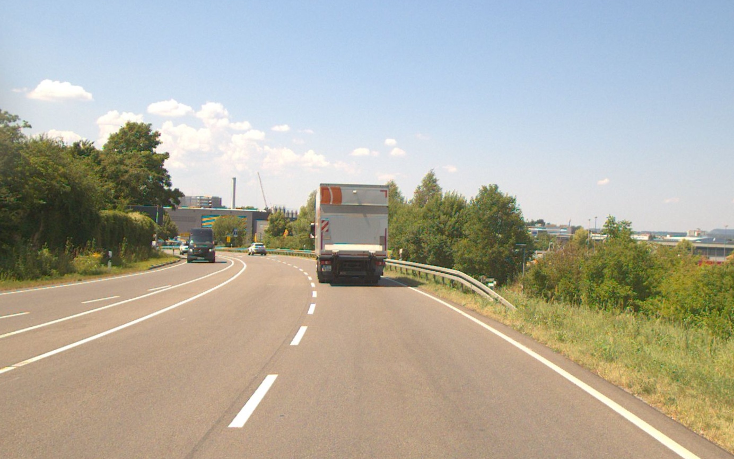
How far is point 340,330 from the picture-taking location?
51.7ft

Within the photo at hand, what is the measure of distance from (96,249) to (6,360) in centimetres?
4099

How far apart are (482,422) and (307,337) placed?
7354mm

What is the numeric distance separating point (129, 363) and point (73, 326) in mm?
5571

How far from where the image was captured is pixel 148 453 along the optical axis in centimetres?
643

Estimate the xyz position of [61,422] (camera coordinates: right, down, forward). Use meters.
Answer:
(-2.67, 1.61, 7.60)

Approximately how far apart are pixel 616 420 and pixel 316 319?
11200 millimetres

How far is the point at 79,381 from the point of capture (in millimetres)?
9979

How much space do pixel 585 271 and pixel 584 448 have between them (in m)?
39.7

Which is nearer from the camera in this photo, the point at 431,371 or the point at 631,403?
the point at 631,403

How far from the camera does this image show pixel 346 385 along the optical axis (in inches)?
383

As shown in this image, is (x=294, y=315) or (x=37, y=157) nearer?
(x=294, y=315)

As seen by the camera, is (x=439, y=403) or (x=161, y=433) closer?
(x=161, y=433)

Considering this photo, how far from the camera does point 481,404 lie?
8.46m

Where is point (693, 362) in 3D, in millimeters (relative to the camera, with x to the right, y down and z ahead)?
(4312, 1675, 11086)

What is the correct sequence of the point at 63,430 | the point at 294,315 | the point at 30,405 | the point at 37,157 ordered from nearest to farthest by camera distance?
1. the point at 63,430
2. the point at 30,405
3. the point at 294,315
4. the point at 37,157

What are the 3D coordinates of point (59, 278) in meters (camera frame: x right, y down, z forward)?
(-12.31, 1.88, 35.01)

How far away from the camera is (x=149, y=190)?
80.7m

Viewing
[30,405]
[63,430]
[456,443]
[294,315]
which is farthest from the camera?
[294,315]

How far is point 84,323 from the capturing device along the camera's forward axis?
16.8 metres

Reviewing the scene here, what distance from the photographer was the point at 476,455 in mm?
6410

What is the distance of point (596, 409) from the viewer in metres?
8.25

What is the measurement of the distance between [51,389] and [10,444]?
8.45 ft
